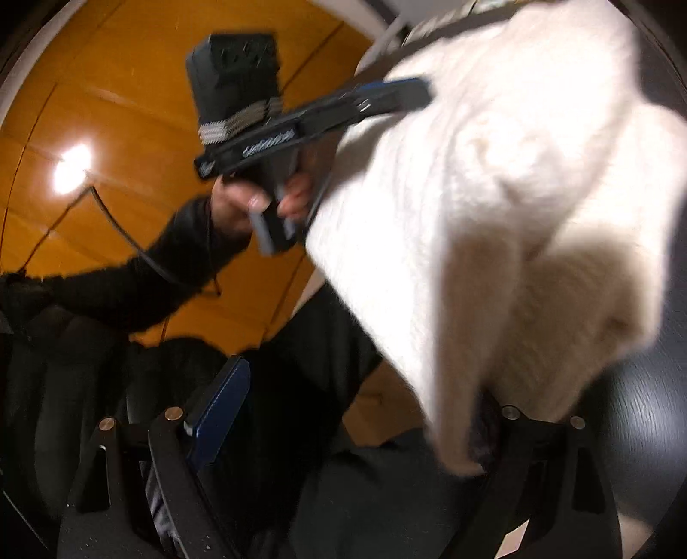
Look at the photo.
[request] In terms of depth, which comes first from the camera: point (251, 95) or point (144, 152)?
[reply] point (251, 95)
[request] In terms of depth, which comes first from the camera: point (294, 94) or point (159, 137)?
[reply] point (159, 137)
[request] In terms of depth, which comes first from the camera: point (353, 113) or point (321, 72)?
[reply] point (353, 113)
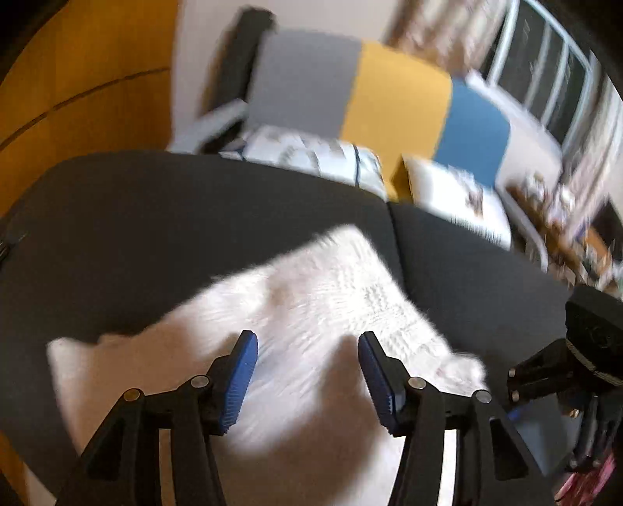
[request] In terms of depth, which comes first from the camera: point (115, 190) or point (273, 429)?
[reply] point (273, 429)
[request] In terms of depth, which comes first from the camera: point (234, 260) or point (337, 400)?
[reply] point (337, 400)
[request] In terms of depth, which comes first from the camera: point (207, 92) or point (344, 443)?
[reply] point (344, 443)
